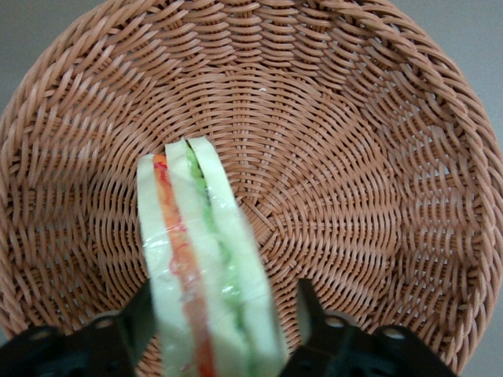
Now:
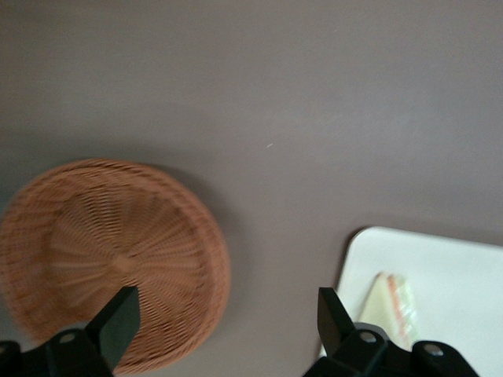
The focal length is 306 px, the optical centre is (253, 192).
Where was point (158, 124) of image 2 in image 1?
out of view
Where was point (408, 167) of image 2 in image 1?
out of view
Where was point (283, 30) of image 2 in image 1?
out of view
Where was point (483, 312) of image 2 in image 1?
out of view
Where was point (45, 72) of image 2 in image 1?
out of view
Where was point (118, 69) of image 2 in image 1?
out of view
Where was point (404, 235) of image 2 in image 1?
out of view
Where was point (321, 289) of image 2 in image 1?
on the gripper
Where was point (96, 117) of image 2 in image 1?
out of view
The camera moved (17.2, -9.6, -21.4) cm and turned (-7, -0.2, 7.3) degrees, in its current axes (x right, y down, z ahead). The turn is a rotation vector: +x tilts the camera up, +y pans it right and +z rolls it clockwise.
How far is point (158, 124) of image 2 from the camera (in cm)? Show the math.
Same point in image 1: out of view, so can't triangulate
Depth by eye ~ 39.8 cm
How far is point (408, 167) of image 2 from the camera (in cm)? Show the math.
Same point in image 1: out of view, so can't triangulate
Depth by eye ~ 42.0 cm
